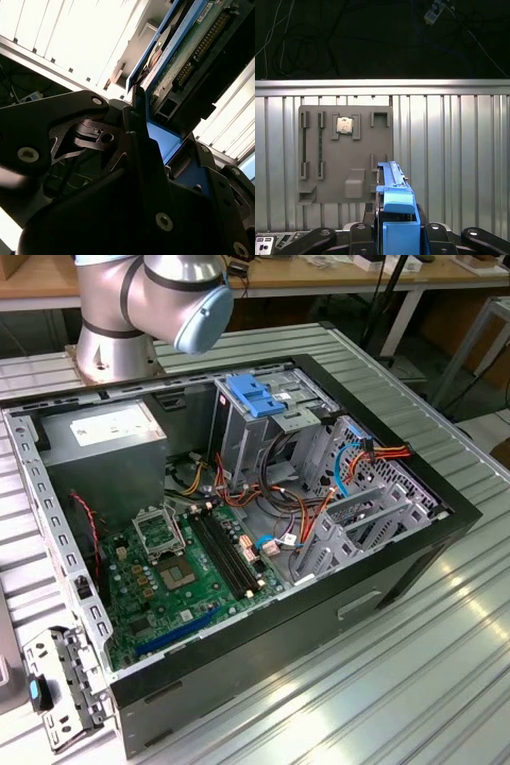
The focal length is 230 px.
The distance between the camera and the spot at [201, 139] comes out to 528 mm.
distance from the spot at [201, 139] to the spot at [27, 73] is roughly 1179 mm
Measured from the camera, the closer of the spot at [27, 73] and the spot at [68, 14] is the spot at [68, 14].
